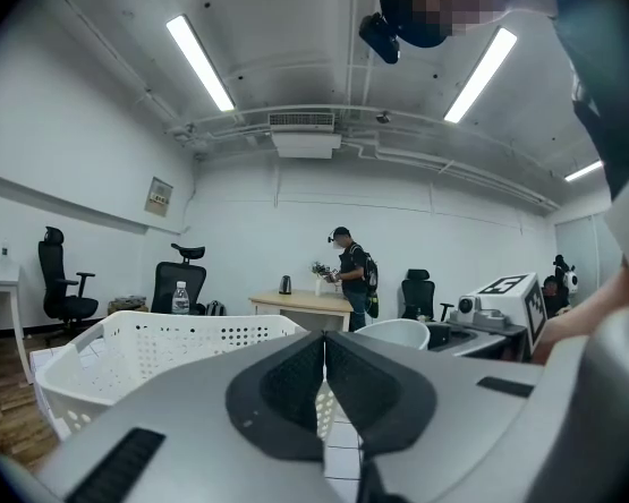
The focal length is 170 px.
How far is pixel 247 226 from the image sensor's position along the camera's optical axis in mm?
2771

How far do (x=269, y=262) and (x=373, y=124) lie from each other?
2.718 m

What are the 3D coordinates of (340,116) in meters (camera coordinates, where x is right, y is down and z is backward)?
(0.389, -2.063, -2.178)

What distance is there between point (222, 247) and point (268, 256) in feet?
2.826

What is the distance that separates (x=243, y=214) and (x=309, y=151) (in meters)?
1.534

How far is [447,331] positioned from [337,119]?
2956 millimetres

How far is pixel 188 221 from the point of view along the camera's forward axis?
9.426 feet

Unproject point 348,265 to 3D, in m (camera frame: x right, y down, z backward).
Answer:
(0.415, 0.174, -2.059)

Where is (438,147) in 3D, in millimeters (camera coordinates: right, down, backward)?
(2199, -1851, -2363)

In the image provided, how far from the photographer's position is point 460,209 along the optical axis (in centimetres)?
250.1

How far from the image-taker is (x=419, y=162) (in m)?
2.214

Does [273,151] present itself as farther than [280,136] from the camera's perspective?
Yes

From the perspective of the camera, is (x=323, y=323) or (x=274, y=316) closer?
(x=274, y=316)

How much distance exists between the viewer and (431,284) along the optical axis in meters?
2.282

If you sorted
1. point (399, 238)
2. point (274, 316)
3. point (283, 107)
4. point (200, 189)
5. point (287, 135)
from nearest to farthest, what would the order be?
1. point (274, 316)
2. point (283, 107)
3. point (287, 135)
4. point (399, 238)
5. point (200, 189)

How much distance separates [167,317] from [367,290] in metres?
2.003

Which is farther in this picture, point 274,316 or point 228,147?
point 228,147

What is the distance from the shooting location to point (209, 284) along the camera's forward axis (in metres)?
2.731

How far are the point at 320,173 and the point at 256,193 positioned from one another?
3.758 ft

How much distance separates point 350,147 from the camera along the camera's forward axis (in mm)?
2556

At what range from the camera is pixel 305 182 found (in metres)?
2.762

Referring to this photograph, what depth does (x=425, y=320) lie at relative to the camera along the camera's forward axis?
2.032 meters

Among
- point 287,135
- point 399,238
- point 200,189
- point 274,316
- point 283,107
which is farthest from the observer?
point 200,189
